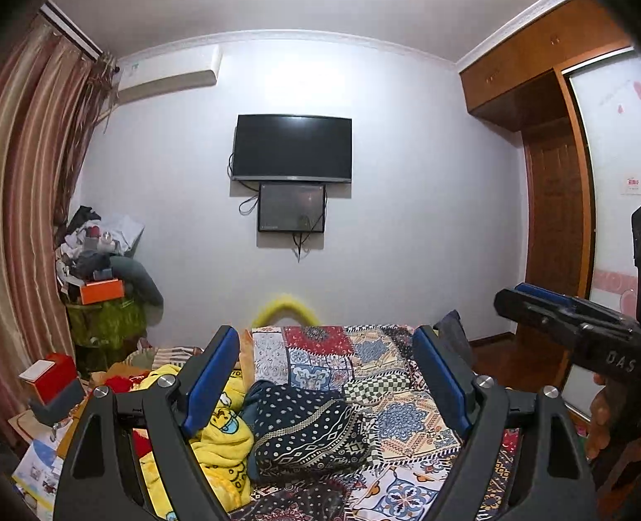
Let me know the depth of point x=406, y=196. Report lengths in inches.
61.9 inches
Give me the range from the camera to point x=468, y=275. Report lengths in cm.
172.3 centimetres
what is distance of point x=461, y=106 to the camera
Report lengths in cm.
157.1 centimetres
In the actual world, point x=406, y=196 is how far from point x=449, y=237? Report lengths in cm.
45.0 centimetres
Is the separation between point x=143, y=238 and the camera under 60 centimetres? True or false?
False
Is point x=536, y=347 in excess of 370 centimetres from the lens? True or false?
False
